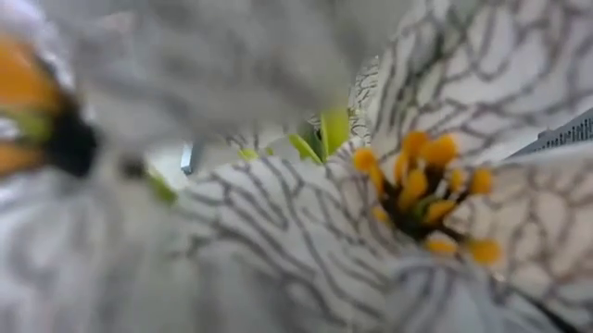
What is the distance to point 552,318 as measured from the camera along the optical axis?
35mm

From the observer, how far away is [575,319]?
3.5 cm

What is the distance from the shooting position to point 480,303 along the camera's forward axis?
35 millimetres
